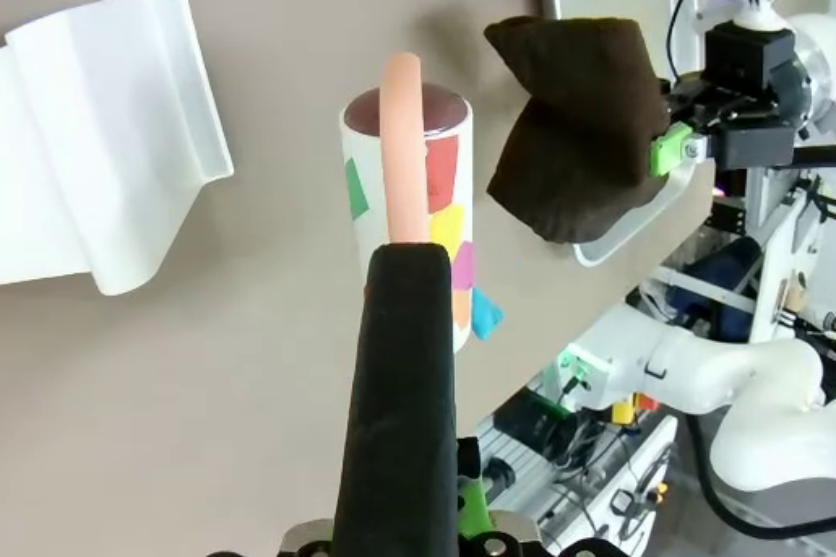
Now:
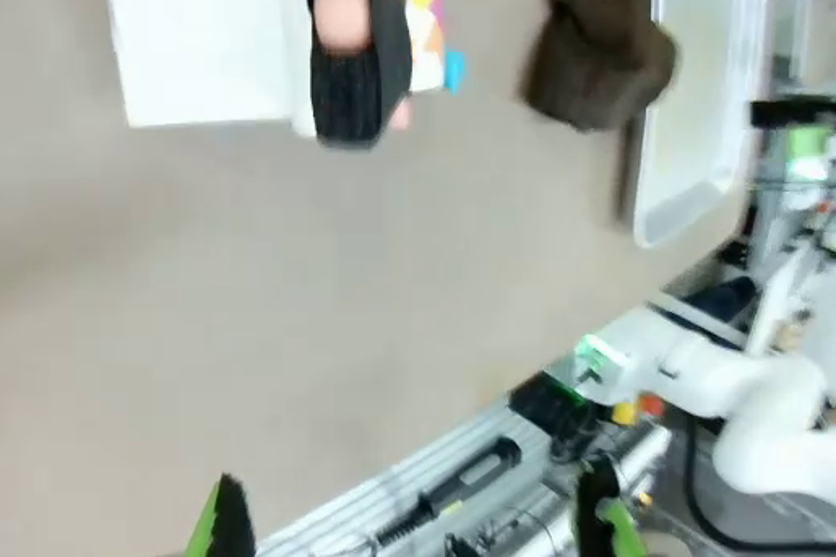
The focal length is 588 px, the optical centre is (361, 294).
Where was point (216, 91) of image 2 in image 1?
[32, 251]
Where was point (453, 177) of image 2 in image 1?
[341, 250]
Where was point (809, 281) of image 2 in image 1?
[814, 233]
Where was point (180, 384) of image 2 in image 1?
[97, 497]
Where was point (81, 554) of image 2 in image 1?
out of view
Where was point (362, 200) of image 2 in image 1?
[239, 297]
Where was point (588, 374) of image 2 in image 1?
[574, 383]
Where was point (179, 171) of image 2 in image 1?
[39, 314]
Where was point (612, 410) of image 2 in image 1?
[610, 411]
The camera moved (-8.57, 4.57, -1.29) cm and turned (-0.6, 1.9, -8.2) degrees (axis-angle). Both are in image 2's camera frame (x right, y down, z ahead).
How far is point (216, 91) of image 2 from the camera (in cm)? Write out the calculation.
Same point in image 1: (32, 251)
Lens distortion: too large to triangulate
Depth by eye ≈ 24.0 cm
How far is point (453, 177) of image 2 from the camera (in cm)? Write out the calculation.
Same point in image 1: (341, 250)
Lens distortion: small
With the camera's turn undone = (341, 250) rotated by (0.6, -1.9, 8.2) degrees = (328, 240)
Disparity in x = 328 - 453 = -125 px
Pixels from centre = 328 - 361 = -33 px
Depth = (focal length * move right - pixels from centre * move ahead) / disparity = (588 * (-8.57) - (-33) * (-1.29)) / (-125) = (-5039.16 - 42.57) / (-125) = -5081.73 / (-125) = 40.7 cm
